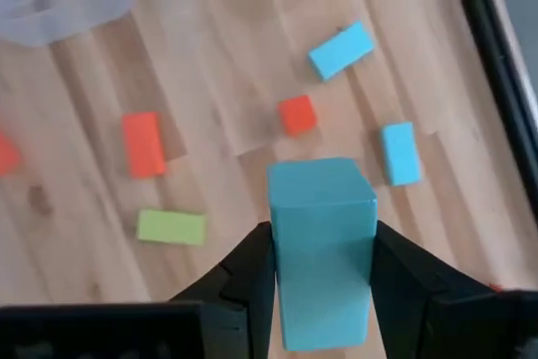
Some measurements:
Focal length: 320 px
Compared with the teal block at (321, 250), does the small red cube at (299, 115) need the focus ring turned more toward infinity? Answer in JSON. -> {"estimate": "yes"}
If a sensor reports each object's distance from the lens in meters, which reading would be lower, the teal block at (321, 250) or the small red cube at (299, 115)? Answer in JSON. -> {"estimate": "the teal block"}
